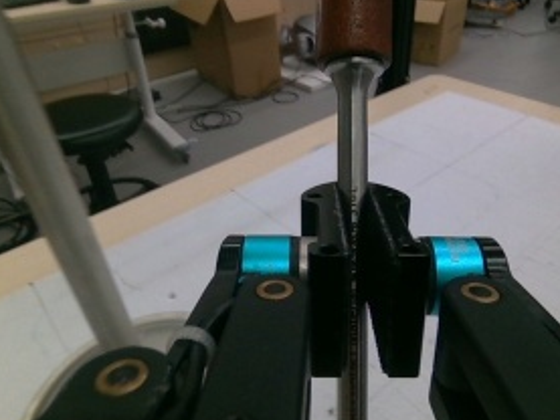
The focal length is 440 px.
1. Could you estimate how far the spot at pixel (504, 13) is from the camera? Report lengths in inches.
About 140.0 inches.
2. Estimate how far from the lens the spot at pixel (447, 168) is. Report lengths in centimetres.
It's about 48.1 centimetres away.
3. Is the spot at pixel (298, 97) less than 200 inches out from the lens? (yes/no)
yes
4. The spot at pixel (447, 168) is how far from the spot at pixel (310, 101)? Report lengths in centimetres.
Roughly 187.7 centimetres.
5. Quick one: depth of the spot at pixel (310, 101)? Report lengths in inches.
Close to 90.0 inches.
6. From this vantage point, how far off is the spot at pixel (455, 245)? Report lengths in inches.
Close to 3.2 inches.
